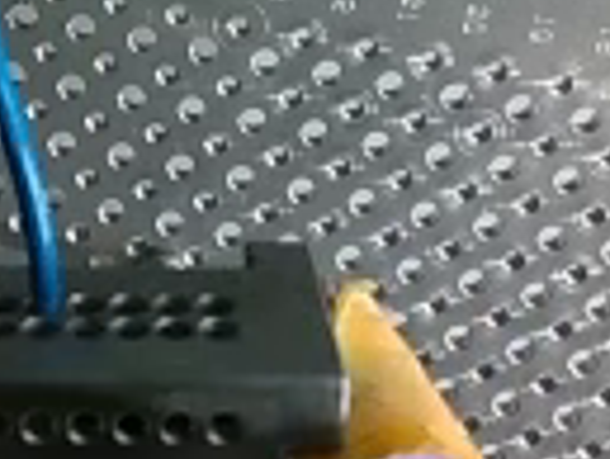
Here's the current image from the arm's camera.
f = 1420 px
Operator: Is the spot at pixel (536, 106) more than 200 mm from where the picture was taken?
Robot: Yes.
Operator: Range to the tabletop @ (593, 11)? Answer in millimeters.
Robot: 452
Operator: Guess how far the spot at pixel (125, 205) is from the lens. Answer in millimeters.
Robot: 471
Operator: From this vantage point, how far off is the spot at pixel (82, 220)? Answer in millimeters.
Robot: 472
Operator: how far away is the spot at pixel (357, 111) from the camera in this shot
Answer in millimeters.
Robot: 463
Operator: Work out how far the spot at pixel (300, 63) is from the camera's viewpoint. Answer in millimeters.
Robot: 455
Operator: How far into the scene is the spot at pixel (144, 149), counting from the camera? Answer in millimeters.
Robot: 464
Operator: Range to the spot at pixel (40, 35)? Answer in millimeters.
Robot: 449
